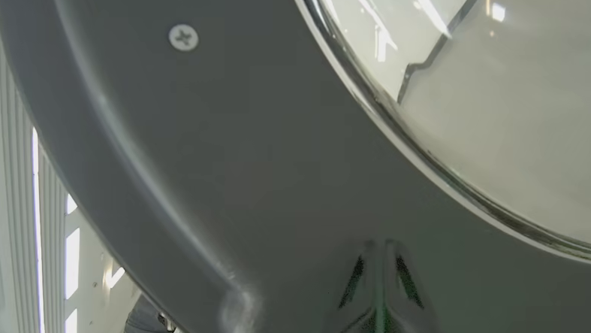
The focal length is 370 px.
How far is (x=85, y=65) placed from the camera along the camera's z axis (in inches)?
4.07

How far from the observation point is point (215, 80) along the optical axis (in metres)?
0.10

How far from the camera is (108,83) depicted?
4.01 inches

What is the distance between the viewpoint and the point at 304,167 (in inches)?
3.69

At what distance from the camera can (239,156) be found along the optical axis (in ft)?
0.32
